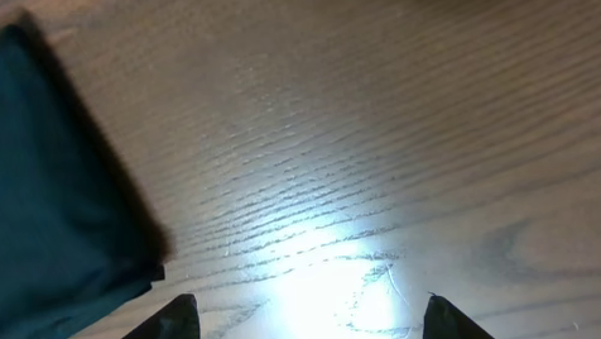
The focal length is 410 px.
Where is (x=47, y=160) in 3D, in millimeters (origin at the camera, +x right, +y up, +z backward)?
(-136, 5, -224)

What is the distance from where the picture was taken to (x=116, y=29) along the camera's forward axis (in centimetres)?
21.3

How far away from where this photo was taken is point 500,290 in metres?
0.229

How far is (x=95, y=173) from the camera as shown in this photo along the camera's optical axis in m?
0.224

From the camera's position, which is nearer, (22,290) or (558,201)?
(558,201)

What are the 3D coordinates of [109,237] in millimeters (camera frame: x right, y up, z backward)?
(-104, -37, -225)

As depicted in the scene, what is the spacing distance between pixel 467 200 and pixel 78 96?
21.8 centimetres

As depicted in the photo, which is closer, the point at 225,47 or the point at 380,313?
the point at 225,47

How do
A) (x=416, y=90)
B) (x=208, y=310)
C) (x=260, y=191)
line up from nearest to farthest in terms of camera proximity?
1. (x=416, y=90)
2. (x=260, y=191)
3. (x=208, y=310)

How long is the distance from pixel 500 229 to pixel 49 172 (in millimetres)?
248

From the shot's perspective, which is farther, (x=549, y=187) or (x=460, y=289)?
(x=460, y=289)

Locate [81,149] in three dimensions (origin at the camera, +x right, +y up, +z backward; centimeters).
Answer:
(-11.7, 1.0, -22.1)

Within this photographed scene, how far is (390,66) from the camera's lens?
204 millimetres

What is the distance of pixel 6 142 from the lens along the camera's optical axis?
229 mm

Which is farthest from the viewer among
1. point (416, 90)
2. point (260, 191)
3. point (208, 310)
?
point (208, 310)

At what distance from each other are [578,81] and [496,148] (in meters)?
0.049

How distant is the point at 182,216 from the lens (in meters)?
0.238

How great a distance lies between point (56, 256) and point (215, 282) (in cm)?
9.0

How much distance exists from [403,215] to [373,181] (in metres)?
0.026

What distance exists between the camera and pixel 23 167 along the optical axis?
0.228 meters

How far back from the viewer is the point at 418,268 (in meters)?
0.231

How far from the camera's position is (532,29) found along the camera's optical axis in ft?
0.631

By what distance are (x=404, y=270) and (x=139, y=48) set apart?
0.187 meters
